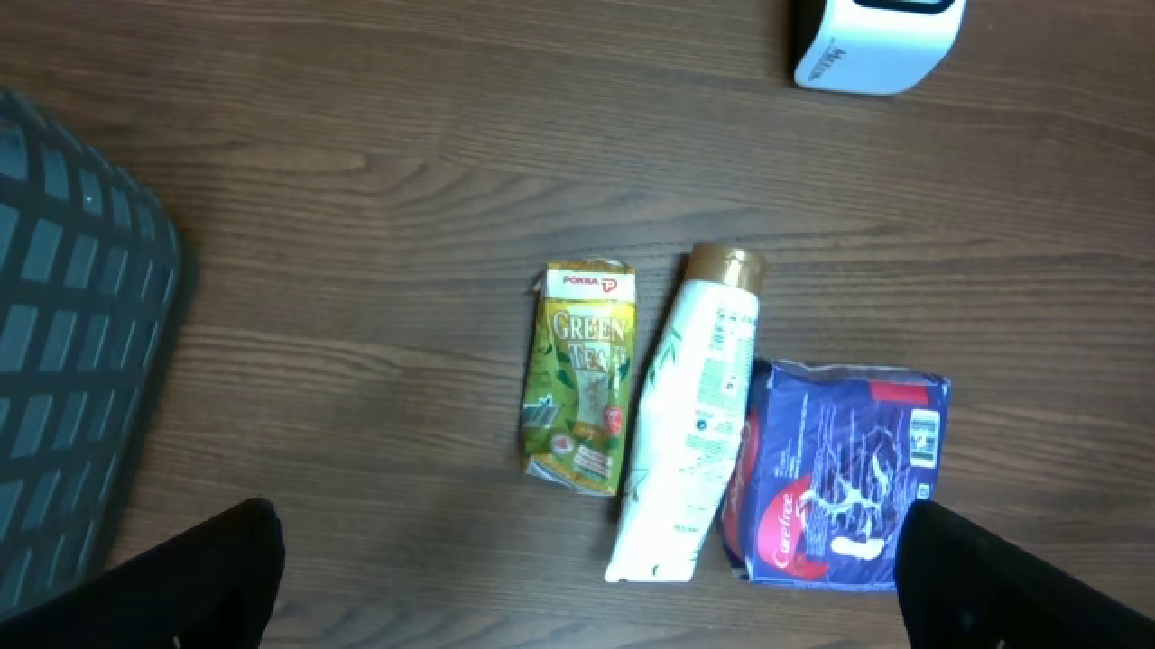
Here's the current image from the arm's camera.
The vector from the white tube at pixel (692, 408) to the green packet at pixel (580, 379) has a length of 7.2 centimeters.
